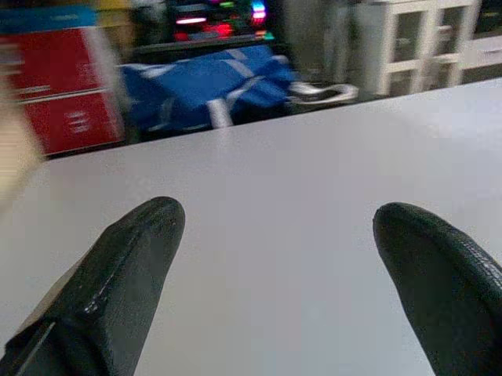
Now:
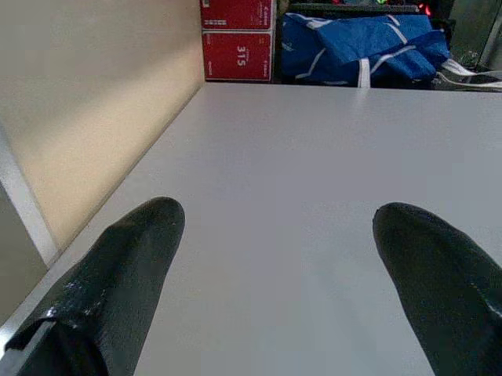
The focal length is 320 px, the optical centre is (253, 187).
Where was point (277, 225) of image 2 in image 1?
out of view
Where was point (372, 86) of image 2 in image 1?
[231, 123]
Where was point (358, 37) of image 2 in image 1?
[203, 78]
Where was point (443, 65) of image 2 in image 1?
[290, 88]
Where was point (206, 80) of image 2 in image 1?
[44, 157]
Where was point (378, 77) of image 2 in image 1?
[235, 113]
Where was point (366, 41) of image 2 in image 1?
[212, 80]
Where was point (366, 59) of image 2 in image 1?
[220, 99]
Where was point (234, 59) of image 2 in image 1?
[71, 126]
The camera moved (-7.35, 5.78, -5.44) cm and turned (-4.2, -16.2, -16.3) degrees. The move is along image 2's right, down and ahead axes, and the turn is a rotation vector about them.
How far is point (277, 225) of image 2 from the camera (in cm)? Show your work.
Match in image 1: out of view, so can't triangulate
Depth by eye ≈ 28.6 cm
